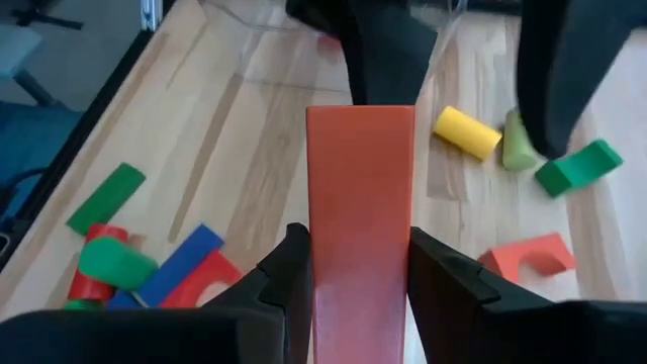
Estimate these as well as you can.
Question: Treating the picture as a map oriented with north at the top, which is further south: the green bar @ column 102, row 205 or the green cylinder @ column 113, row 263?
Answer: The green cylinder

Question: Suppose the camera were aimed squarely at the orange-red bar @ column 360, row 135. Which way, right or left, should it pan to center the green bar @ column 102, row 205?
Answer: Left

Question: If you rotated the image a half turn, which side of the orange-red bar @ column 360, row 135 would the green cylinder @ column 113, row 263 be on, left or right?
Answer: Right

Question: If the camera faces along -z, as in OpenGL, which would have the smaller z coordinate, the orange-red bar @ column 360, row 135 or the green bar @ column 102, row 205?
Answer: The green bar

